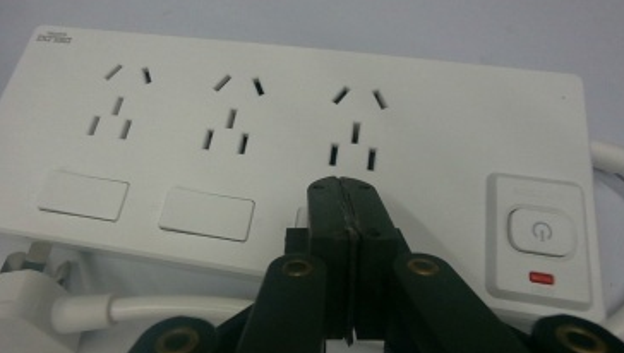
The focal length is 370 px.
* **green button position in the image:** not visible
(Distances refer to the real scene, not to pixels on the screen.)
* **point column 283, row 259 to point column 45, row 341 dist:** 3.6 inches
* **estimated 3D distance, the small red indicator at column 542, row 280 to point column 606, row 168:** 2.4 inches
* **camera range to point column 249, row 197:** 4.8 inches
